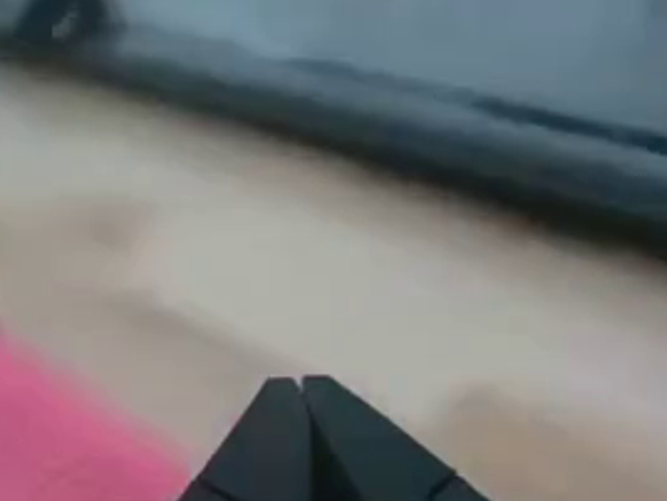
How far is the point at x=447, y=283 located from the point at x=660, y=93? Measure in centimetres. Just the number.
189.7
Camera distance of the point at x=415, y=343? Measure in centimetres. Just the number.
24.2
Estimate the distance between the camera and the point at x=447, y=283. Measure in centimetres. Just the number.
26.1
